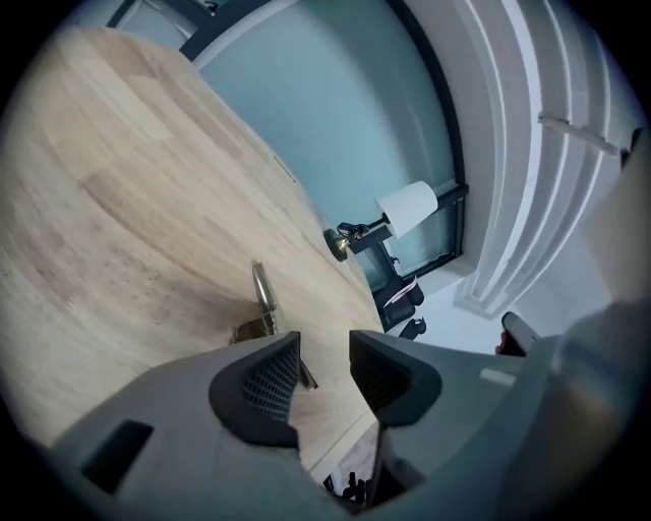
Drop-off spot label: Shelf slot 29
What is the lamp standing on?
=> A light wooden tabletop
Determine whether the spot at pixel 263,298 is located at a distance greater than 73 mm from the camera. Write 1 for yes and 0 for no.
=> 1
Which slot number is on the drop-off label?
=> Slot 29
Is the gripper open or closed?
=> It's open
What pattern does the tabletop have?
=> It has a wood grain pattern made of joined strips in light and darker tones.
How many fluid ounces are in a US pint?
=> There are 16 US fluid ounces in a US pint.
